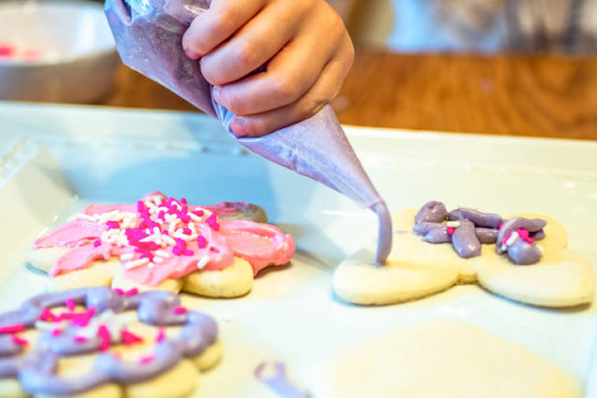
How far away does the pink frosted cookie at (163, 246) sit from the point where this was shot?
It's 35.9cm away.
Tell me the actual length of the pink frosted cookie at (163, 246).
Maybe 8.5cm.
